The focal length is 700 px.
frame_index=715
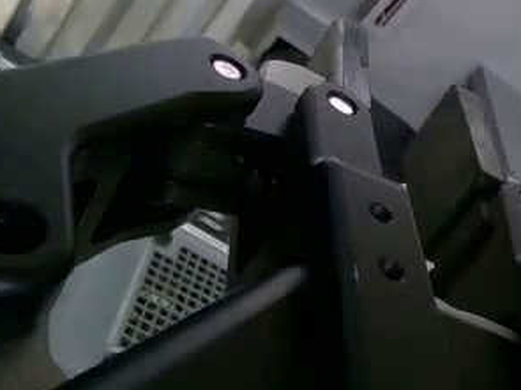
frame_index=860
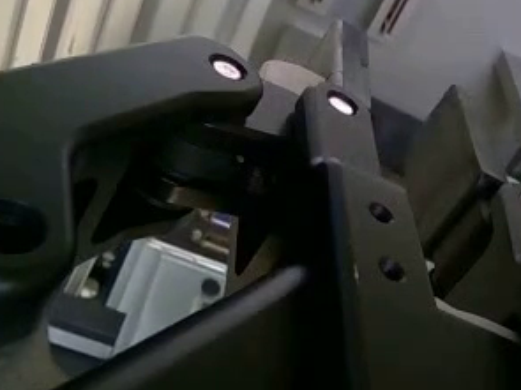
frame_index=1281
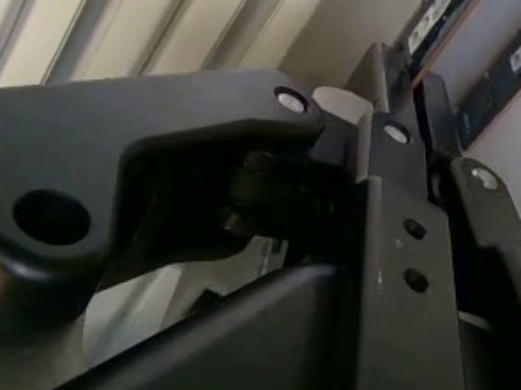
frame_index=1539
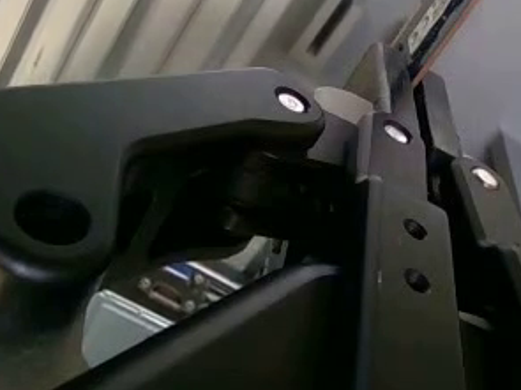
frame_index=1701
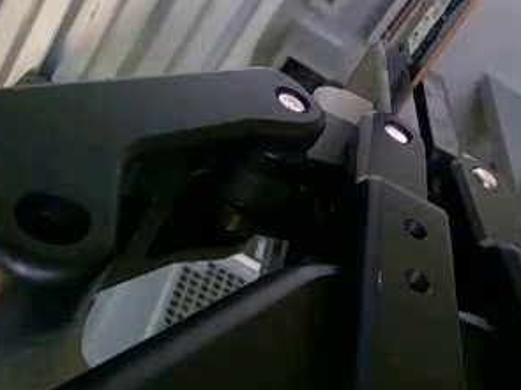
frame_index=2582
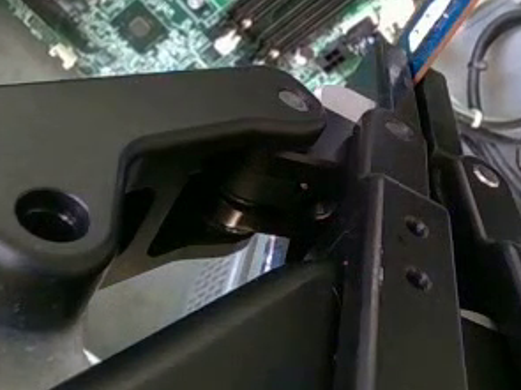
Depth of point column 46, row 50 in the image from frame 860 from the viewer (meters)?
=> 0.385
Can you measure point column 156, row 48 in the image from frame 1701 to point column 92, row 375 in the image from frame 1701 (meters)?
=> 0.363
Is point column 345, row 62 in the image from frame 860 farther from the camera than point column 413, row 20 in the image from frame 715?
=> No.
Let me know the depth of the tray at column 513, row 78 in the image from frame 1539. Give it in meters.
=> 0.305
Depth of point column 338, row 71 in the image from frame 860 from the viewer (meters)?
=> 0.123
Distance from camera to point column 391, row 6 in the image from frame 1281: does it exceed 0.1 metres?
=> Yes.
